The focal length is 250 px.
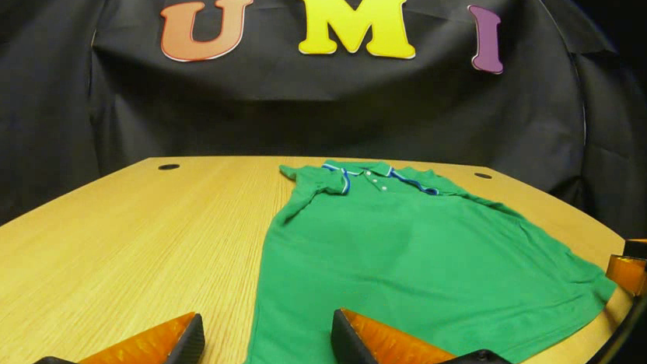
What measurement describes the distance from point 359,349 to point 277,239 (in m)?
0.190

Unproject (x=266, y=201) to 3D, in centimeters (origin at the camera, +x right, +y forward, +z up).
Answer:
(-8.9, 38.1, -3.4)

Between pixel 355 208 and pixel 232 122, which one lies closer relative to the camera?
pixel 355 208

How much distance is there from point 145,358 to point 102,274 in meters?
0.175

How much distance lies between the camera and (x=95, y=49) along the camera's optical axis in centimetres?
49.5

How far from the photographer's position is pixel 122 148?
66.0 cm

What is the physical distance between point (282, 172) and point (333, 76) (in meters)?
0.402

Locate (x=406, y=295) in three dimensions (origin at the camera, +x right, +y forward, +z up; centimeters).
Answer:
(7.9, 19.2, -11.1)

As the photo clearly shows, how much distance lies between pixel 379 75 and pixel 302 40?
260 millimetres

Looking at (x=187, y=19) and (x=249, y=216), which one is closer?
(x=249, y=216)

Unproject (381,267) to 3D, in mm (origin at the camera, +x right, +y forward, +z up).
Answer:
(61, 233, -96)

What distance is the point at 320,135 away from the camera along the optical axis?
759mm

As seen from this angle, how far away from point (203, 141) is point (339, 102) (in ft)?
1.476

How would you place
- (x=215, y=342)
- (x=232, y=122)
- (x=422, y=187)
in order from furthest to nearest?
1. (x=232, y=122)
2. (x=422, y=187)
3. (x=215, y=342)

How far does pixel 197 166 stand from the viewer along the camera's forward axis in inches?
22.59

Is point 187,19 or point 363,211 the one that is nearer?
point 363,211

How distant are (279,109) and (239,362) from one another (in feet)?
2.359

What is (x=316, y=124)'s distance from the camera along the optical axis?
0.745 meters

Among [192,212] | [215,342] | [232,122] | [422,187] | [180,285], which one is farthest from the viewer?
[232,122]

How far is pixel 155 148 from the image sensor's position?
2.272 ft

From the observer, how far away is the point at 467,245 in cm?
27.6

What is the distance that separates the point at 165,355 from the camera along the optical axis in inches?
2.66

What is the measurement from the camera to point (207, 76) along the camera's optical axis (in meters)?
0.645
